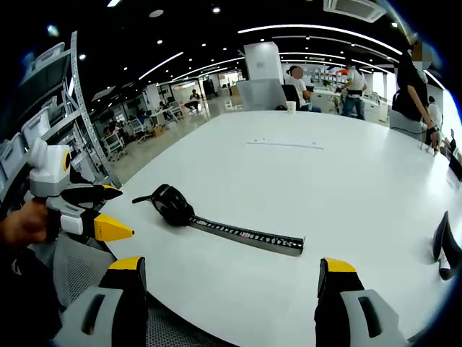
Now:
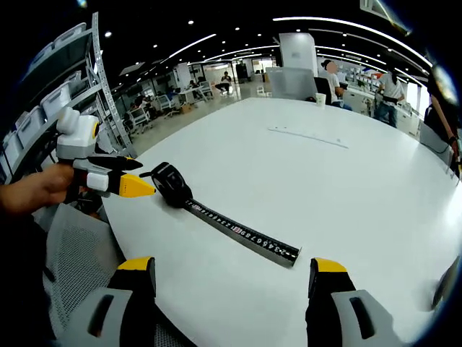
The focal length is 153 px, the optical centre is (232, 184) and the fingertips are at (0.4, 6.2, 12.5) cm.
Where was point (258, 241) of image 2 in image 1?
[266, 240]
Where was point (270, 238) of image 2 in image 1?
[276, 236]
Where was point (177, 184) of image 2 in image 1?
[181, 204]
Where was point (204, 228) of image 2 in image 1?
[212, 239]
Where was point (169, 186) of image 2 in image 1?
[173, 206]
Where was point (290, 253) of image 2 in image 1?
[296, 243]
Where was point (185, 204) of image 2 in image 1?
[189, 222]
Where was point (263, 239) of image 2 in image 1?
[271, 237]
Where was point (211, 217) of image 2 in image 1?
[219, 229]
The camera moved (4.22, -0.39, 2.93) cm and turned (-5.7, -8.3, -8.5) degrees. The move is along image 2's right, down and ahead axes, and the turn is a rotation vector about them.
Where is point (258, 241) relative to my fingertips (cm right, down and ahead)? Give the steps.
Match in image 1: (266, 240)
Lens distortion: small
Without the rotation = (266, 240) rotated by (5.7, 8.3, 8.5) degrees = (281, 231)
Disparity in x = 281 − 258 = 23 px
Pixels from centre = 281 − 232 = 49 px
Depth = (focal length × move right − pixels from centre × move ahead) ÷ disparity = (153 × 4.22 − 49 × 2.93) ÷ 23 = (645.66 − 143.57) ÷ 23 = 502.09 ÷ 23 = 21.8 cm
Right of the camera ≈ 3.8 cm
Down from the camera ≈ 8.5 cm
Offset = (right, down, depth) − fingertips = (3.8, 8.5, 21.8) − (0.4, 6.2, 12.5) = (3.4, 2.3, 9.3) cm
If I closed now, would that point be between the fingertips? no
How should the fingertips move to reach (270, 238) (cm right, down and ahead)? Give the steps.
Match in image 1: (276, 236)
Lens distortion: small
Without the rotation = (276, 236) rotated by (5.7, 8.3, 8.5) degrees = (292, 229)
Disparity in x = 292 − 270 = 22 px
Pixels from centre = 292 − 232 = 60 px
Depth = (focal length × move right − pixels from centre × move ahead) ÷ disparity = (153 × 4.22 − 60 × 2.93) ÷ 22 = (645.66 − 175.8) ÷ 22 = 469.86 ÷ 22 = 21.4 cm
Right of the camera ≈ 5.6 cm
Down from the camera ≈ 8.1 cm
Offset = (right, down, depth) − fingertips = (5.6, 8.1, 21.4) − (0.4, 6.2, 12.5) = (5.2, 1.9, 8.9) cm
If I closed now, would that point be between the fingertips? no
